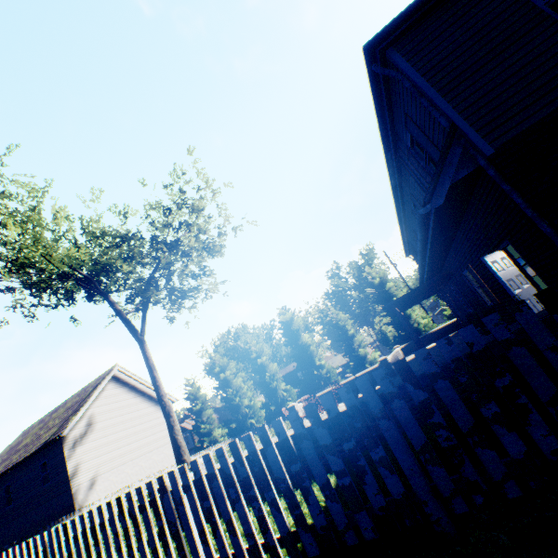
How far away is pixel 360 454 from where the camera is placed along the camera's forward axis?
9.05 ft

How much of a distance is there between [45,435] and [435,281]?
29.2 meters

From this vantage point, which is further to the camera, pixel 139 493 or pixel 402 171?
pixel 402 171

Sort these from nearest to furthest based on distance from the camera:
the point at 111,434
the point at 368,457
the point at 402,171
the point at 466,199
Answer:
the point at 368,457, the point at 466,199, the point at 402,171, the point at 111,434

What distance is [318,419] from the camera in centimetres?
296

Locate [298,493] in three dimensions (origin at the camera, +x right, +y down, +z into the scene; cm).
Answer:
(32, 366, 501)

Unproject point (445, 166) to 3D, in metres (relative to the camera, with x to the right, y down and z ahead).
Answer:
(3.17, -2.16, 5.82)

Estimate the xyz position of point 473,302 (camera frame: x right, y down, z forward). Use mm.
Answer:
(9050, 1115, 14045)

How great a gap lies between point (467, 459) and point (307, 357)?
30.8 m

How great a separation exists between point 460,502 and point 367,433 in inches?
32.3

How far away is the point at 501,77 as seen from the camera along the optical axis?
18.2 feet

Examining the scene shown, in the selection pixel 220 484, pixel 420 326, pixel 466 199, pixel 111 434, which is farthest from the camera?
pixel 420 326

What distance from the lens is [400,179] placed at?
1215 centimetres

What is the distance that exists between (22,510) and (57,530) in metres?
25.5

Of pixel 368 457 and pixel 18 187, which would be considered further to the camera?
pixel 18 187

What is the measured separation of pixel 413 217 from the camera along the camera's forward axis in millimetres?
14573

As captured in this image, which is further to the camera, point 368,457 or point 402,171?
point 402,171

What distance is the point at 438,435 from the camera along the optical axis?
8.31ft

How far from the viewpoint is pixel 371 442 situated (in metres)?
2.74

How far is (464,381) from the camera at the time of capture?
2.52m

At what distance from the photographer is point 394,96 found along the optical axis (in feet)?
25.0

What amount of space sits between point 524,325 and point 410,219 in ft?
47.5

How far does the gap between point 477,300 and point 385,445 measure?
10.6 m
